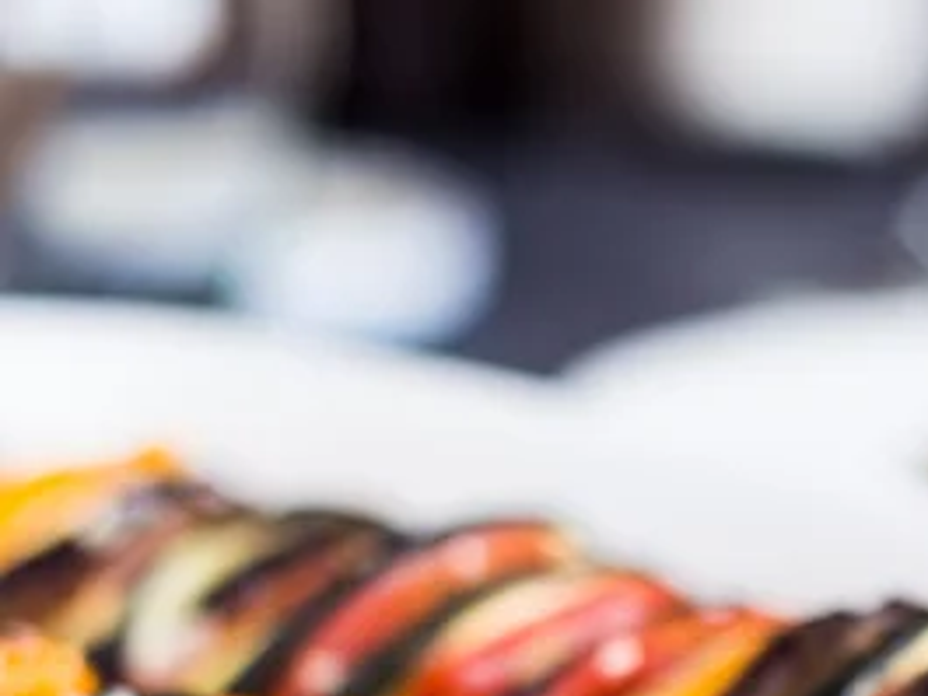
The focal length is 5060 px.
How far off is the surface at 155,610 from the red tomato slice @ 411,603?
Answer: 43 millimetres.
Does the surface at 155,610 lie farther from the camera than the surface at 75,382? Reply YES or NO.
Answer: NO.
Report the depth value at the red tomato slice @ 411,603.
Answer: 783 millimetres.
Distance of the surface at 358,417 from the lens?
Answer: 907 millimetres.
Find the depth of the surface at 723,512.
Answer: 855 millimetres.
For the log: distance between the surface at 723,512 and the surface at 358,417?
Answer: 87 millimetres.
